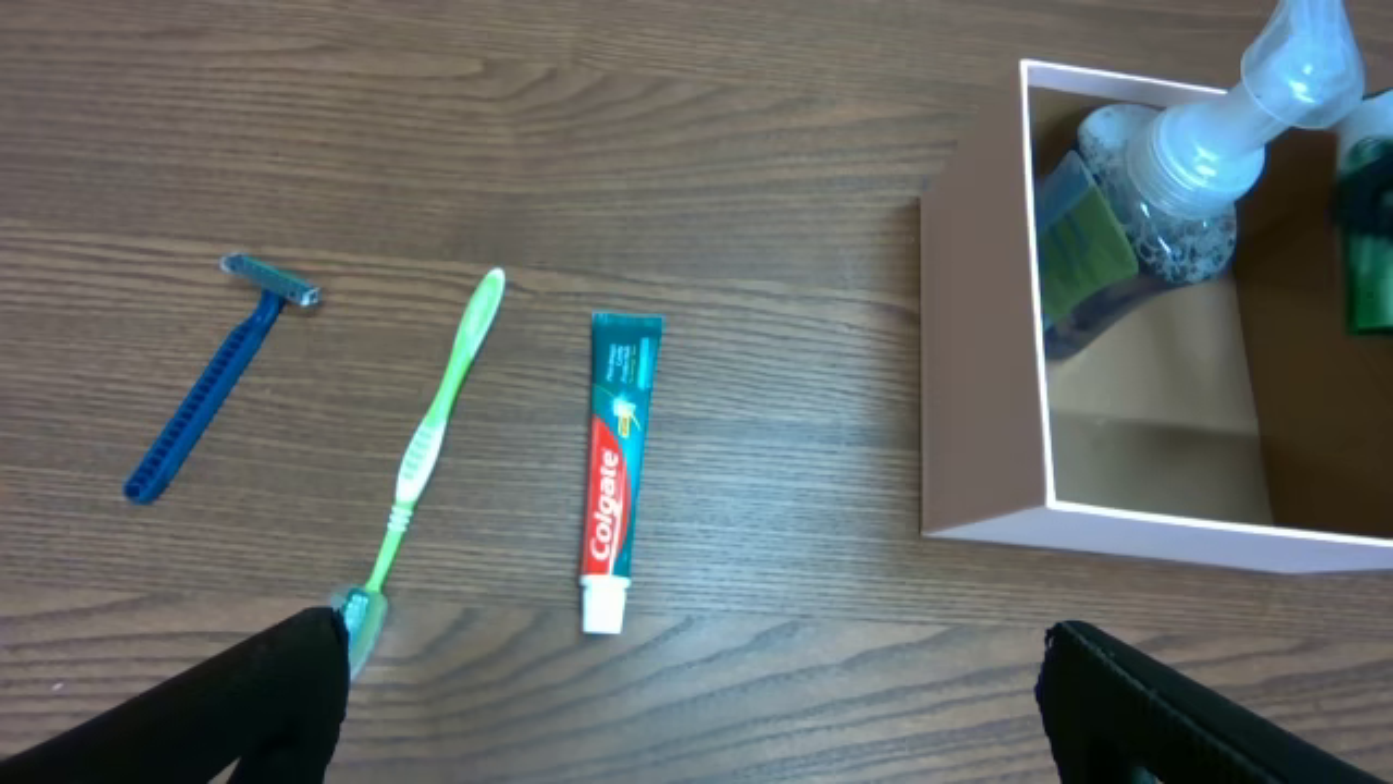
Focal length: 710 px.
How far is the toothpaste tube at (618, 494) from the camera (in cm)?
32.0
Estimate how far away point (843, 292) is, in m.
0.364
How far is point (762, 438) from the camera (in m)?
0.336
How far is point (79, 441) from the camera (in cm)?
30.2
